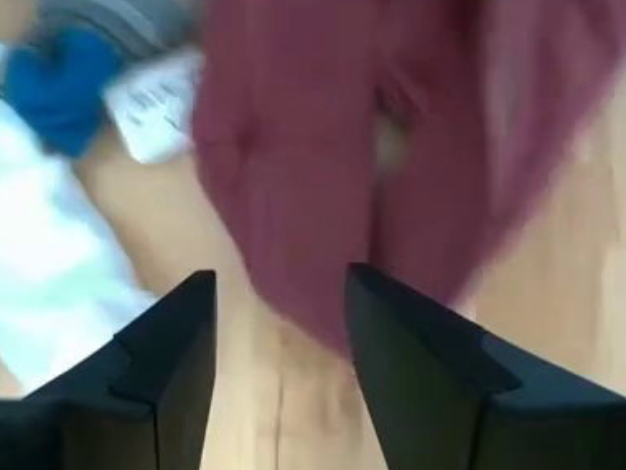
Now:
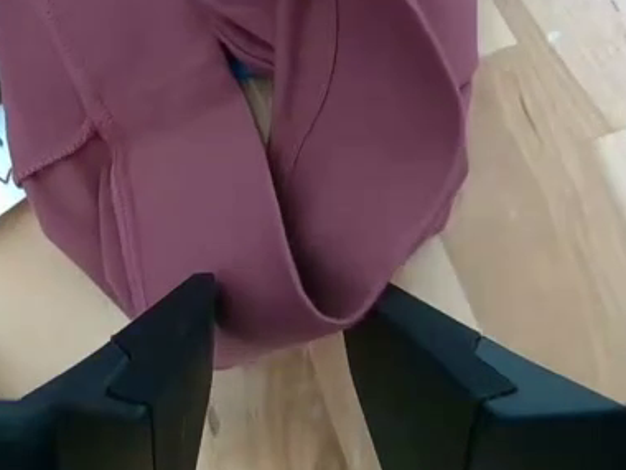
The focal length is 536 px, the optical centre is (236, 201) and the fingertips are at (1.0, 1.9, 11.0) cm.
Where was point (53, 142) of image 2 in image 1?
[226, 124]
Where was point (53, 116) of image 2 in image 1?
[232, 106]
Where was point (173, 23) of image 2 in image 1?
[351, 71]
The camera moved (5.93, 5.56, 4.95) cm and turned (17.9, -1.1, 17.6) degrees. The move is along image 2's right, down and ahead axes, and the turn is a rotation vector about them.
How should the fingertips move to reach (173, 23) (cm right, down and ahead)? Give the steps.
In image 1: (351, 71)
Lens distortion: small
Without the rotation = (351, 71) rotated by (-17.9, 1.1, -17.6) degrees = (339, 209)
Shift in y = 209 - 23 = 186 px
Pixels from centre = 209 - 201 = 8 px
Depth = (focal length * move down - pixels from centre * move ahead) / shift = (536 * 5.56 - 8 * 4.95) / 186 = (2980.16 - 39.6) / 186 = 2940.56 / 186 = 15.8 cm
Right of the camera = (x - centre x) * depth / focal length = (173 - 236) * 15.8 / 536 = -1.9 cm
Down from the camera = (y - centre y) * depth / focal length = (23 - 201) * 15.8 / 536 = -5.2 cm
From the fingertips = (right, down, depth) - fingertips = (-1.9, -5.2, 15.8) - (1.0, 1.9, 11.0) = (-2.9, -7.1, 4.8) cm
Would closing now pinch that exact spot? no
